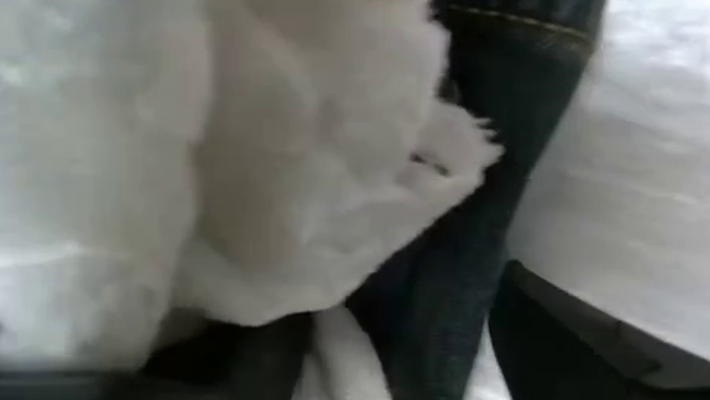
The surface at (477, 267) is how far from the camera, in mm? Roughly is fine.
Answer:
around 97 mm
Give me the range from the camera to the surface at (639, 53). Report lengths in mm. Roughly is fine.
Answer:
around 83 mm
The surface at (555, 290) — depth, in mm? Roughly is fine.
Answer:
around 86 mm
what's the real distance the surface at (479, 290) to the surface at (564, 16)
Report lengths in mm. Roughly is fine.
Answer:
around 55 mm
The surface at (699, 132) is how far from the camera, in mm? Roughly is fine.
Answer:
around 81 mm
distance from camera to the surface at (564, 16), in mm? Roughly is fine.
Answer:
around 84 mm
